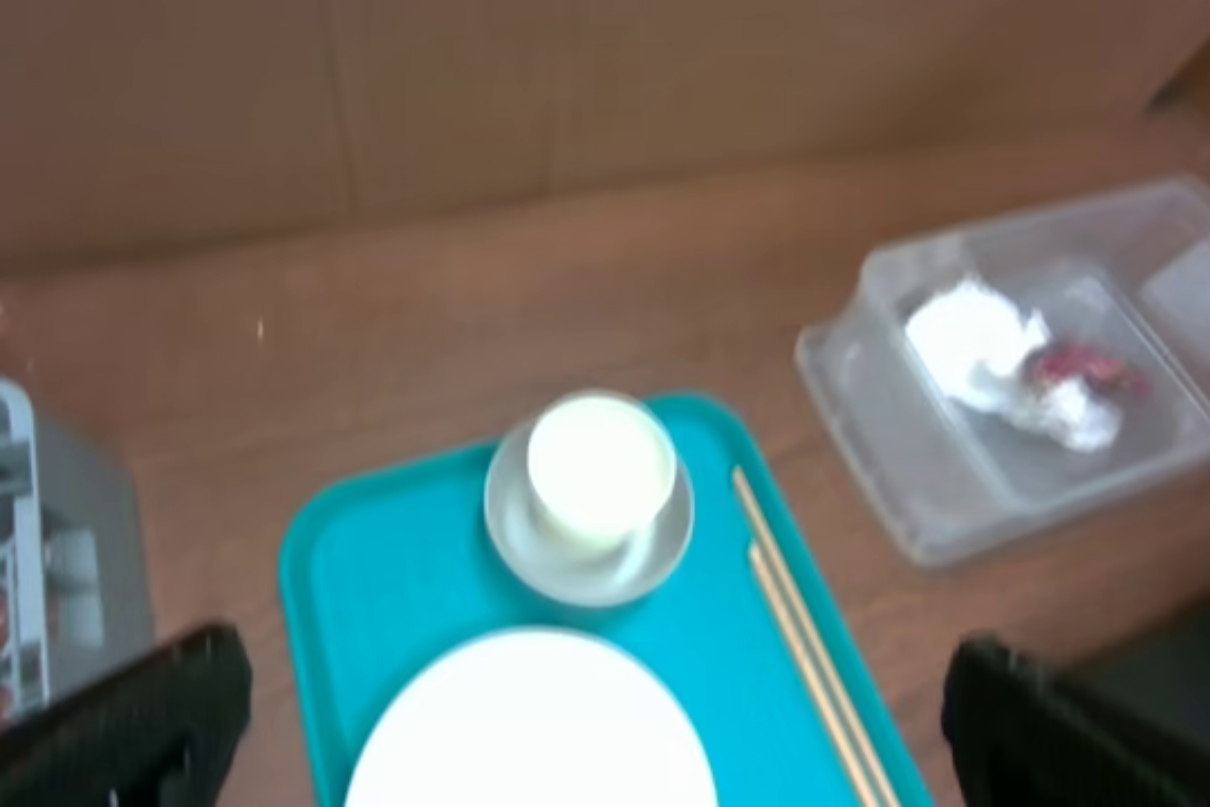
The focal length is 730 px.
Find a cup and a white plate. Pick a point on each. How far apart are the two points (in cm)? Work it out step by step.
Cup: at (601, 467), depth ≈ 38.0 cm
White plate: at (536, 720), depth ≈ 39.5 cm
Offset across the image ≈ 14.3 cm
Depth offset = 39.5 - 38.0 = 1.5 cm
Total distance = sqrt(offset across the image^2 + depth offset^2) = sqrt(14.3^2 + 1.5^2) = 14.4 cm
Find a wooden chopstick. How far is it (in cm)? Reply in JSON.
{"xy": [774, 579], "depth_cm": 45.7}
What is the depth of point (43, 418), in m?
0.347
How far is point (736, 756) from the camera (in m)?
0.407
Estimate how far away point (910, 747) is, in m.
0.426
